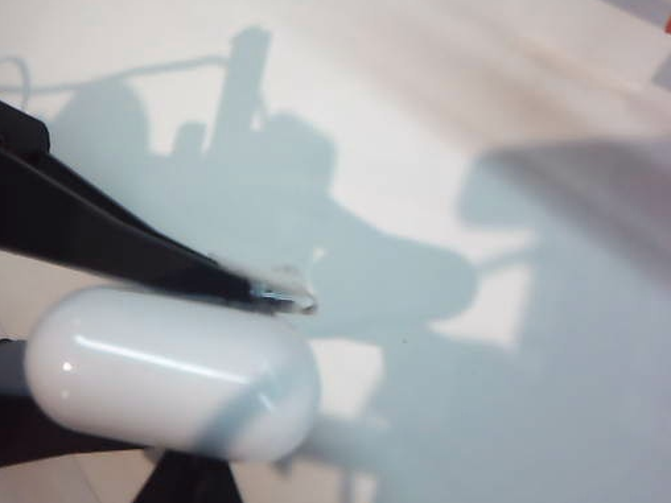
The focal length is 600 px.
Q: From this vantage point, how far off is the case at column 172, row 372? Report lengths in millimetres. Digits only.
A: 83
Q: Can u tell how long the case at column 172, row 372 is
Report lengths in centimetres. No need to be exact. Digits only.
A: 4
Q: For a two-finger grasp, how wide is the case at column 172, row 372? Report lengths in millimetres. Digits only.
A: 21
